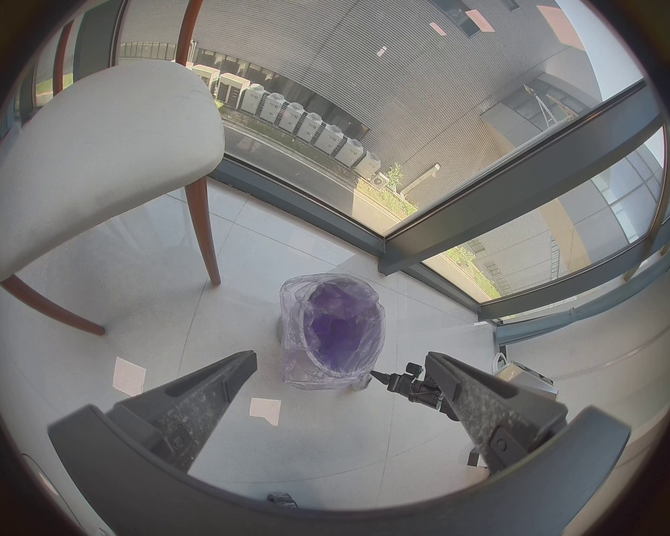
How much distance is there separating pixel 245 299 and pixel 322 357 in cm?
29.3

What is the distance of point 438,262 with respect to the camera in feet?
3.28

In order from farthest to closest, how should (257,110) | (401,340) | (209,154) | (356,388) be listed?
(401,340), (356,388), (257,110), (209,154)

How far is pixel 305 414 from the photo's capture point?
0.47m

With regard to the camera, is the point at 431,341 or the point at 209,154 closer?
the point at 209,154

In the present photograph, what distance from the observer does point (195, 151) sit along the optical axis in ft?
0.41

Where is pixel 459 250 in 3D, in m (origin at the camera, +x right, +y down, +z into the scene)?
(0.685, -0.100, 0.875)

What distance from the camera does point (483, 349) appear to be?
1419 mm

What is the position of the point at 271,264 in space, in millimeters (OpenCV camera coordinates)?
(-206, -14, 573)

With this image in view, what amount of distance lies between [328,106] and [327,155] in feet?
0.54

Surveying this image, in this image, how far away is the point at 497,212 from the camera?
16.90 inches

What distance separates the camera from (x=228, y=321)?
0.45 m

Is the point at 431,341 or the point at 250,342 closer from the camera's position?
the point at 250,342

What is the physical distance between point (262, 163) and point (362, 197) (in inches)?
15.93

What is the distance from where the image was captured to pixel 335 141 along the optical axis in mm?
510

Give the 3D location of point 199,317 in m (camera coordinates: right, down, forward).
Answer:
(-0.363, 0.130, 0.407)

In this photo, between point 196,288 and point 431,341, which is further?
point 431,341

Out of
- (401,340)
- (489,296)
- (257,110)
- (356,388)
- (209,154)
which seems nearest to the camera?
(209,154)

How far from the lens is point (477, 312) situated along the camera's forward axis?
4.878 feet

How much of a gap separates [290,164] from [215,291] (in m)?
0.49

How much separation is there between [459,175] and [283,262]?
695mm

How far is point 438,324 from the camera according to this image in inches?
40.26

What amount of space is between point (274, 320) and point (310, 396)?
267 mm
